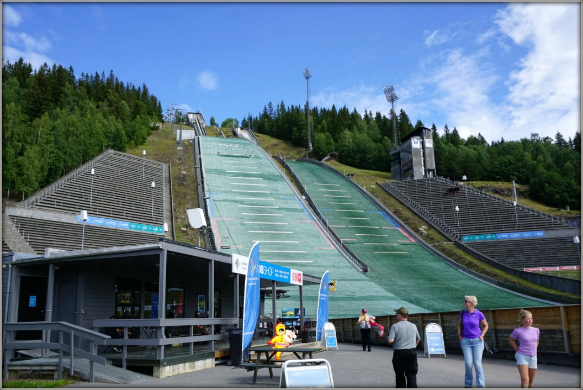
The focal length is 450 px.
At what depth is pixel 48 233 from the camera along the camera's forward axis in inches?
1110

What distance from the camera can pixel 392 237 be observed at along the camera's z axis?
40344mm

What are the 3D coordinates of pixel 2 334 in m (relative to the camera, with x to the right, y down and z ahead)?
(-6.11, 2.95, 9.59)

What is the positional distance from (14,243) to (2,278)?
15218 millimetres

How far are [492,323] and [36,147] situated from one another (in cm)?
3765

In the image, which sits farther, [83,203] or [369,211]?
[369,211]

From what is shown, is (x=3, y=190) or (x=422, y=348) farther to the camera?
(x=3, y=190)

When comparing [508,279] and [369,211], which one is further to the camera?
[369,211]

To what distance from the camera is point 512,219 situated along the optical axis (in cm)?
4300

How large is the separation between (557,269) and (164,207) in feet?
103

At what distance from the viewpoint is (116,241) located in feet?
98.5

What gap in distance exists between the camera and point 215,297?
58.7ft

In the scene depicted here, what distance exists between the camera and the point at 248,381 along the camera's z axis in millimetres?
8570

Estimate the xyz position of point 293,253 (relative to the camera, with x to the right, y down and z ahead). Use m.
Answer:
(0.18, 4.21, 32.84)

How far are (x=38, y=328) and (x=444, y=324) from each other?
11278 mm

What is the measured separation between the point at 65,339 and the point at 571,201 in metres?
73.7

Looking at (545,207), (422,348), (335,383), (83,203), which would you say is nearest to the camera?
(335,383)

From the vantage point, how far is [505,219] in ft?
142

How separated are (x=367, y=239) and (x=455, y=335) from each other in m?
25.3

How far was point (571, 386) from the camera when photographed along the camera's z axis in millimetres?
7508

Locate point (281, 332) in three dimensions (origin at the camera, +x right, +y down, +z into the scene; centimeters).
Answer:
(-22, 302, 998)

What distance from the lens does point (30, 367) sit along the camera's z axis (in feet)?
29.9

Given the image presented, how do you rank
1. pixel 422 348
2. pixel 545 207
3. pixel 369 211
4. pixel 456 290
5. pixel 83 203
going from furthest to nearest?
pixel 545 207 > pixel 369 211 > pixel 83 203 > pixel 456 290 > pixel 422 348
